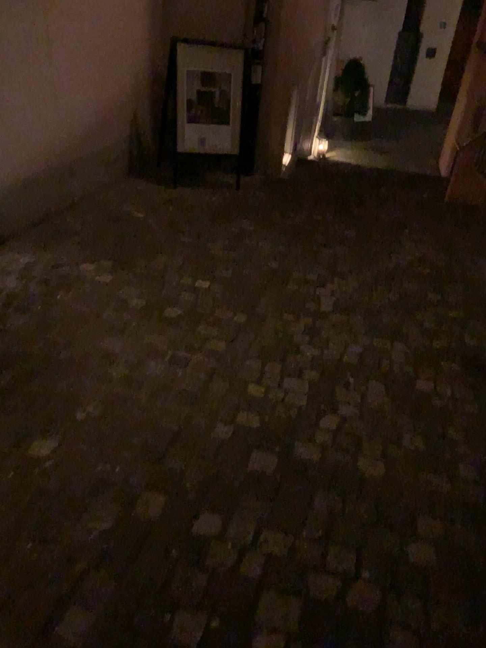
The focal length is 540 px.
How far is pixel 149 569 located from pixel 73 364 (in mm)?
1035

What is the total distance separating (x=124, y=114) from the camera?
14.4 feet

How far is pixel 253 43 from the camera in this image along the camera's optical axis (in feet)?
15.3

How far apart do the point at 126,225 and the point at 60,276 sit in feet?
2.92

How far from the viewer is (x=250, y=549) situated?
5.02 feet

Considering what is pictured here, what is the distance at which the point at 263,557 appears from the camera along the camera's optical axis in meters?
1.50

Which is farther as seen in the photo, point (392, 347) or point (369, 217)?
point (369, 217)

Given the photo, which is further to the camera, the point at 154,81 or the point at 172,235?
the point at 154,81

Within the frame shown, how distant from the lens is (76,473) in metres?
1.72

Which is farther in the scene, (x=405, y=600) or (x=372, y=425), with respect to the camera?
(x=372, y=425)

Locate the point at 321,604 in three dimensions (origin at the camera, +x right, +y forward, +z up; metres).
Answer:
(0.21, 1.40, -0.75)

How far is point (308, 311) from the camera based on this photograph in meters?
2.89

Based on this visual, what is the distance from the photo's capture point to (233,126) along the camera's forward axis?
15.2 ft

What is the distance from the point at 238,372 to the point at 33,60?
2214 mm

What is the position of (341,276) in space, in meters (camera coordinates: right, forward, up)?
(0.62, 3.35, 0.26)

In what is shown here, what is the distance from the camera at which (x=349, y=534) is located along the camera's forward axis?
1.60m

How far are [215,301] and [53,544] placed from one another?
5.32 feet

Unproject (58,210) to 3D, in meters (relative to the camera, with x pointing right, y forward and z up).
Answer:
(-1.26, 3.67, 0.73)

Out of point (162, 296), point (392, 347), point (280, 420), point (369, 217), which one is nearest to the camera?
point (280, 420)

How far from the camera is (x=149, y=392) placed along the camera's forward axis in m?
2.14

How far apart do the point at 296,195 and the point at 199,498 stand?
3519 millimetres

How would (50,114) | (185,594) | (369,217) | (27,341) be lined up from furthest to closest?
1. (369,217)
2. (50,114)
3. (27,341)
4. (185,594)

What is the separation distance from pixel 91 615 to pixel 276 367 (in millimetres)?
1287
